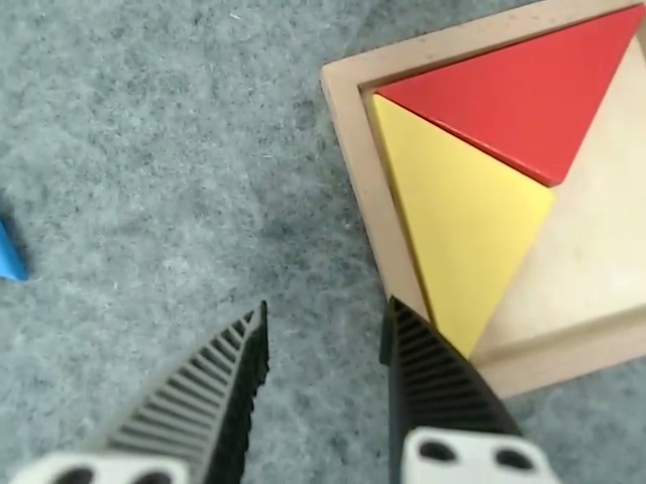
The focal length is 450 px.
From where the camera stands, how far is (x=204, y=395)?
0.300 feet

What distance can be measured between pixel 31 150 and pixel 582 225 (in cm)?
18.0

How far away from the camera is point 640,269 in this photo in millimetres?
143

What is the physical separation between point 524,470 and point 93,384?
0.129m

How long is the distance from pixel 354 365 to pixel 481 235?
0.186 feet

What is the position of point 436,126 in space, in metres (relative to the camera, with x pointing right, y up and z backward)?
(0.037, 0.037, -0.145)

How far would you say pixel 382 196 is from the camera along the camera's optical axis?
0.143 meters

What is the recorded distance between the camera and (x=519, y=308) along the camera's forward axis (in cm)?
14.5

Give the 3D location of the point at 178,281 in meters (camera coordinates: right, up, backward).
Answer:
(-0.046, -0.012, -0.147)

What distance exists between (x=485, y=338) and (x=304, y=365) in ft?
0.189

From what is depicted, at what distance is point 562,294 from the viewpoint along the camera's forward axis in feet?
0.474

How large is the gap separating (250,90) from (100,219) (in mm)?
64

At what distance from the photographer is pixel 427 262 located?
0.141 m

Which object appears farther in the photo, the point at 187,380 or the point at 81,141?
the point at 81,141

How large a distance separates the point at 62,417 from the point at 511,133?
0.168 metres

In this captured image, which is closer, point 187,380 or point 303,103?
point 187,380

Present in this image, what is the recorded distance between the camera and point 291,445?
14.4cm

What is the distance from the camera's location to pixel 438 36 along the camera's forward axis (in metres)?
0.144

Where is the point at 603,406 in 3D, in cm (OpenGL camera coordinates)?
(8.8, -5.1, -14.2)

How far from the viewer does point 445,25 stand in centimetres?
14.8
